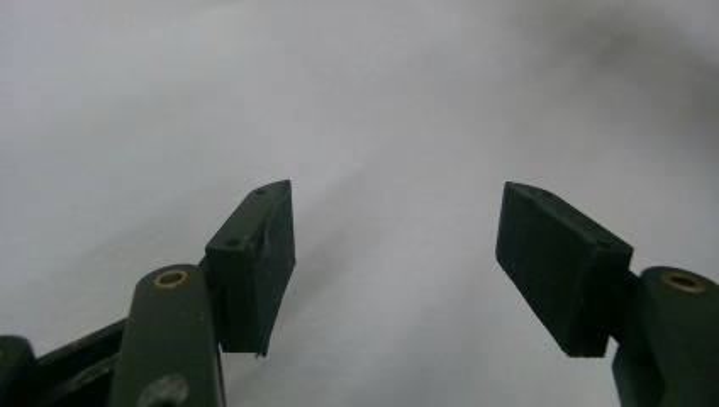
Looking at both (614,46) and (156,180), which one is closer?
(156,180)

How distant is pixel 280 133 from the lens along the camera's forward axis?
163 millimetres

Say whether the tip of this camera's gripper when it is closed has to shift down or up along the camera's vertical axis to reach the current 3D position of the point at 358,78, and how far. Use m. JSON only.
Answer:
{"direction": "up", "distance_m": 0.066}

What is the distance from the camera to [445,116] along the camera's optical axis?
0.638 feet

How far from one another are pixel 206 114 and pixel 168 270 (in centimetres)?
10.3

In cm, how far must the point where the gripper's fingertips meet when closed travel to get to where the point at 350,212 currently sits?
4.7

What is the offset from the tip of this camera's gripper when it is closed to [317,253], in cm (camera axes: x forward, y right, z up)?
(3.4, -2.6, -1.8)

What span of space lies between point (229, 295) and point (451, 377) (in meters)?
0.10

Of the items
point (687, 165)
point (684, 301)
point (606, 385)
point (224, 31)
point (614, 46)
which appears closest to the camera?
point (684, 301)

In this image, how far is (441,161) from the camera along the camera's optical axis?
181mm

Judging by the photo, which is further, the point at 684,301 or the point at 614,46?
the point at 614,46

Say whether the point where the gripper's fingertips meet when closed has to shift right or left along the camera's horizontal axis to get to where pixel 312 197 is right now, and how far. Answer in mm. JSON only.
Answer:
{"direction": "left", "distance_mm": 29}

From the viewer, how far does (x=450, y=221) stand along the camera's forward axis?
0.17m

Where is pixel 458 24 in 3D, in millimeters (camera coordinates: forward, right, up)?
(230, 62, 112)

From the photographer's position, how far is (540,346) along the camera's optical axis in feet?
0.51

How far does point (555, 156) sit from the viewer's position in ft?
0.67

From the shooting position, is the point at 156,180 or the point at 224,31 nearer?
the point at 156,180

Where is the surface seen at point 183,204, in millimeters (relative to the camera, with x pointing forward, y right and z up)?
(139, -67, 0)

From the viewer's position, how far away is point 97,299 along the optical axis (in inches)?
4.70

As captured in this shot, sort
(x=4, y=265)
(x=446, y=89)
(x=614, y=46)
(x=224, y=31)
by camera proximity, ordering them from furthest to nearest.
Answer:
(x=614, y=46) > (x=446, y=89) > (x=224, y=31) > (x=4, y=265)

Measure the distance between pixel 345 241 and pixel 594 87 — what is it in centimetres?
20.9

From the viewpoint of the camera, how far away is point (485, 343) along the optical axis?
14.9cm

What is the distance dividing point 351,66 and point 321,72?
17mm

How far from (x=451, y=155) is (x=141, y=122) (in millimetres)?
139

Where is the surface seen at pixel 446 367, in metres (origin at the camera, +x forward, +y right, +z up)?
(0.141, 0.033, -0.063)

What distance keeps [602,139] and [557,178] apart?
54 millimetres

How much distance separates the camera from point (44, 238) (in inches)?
4.81
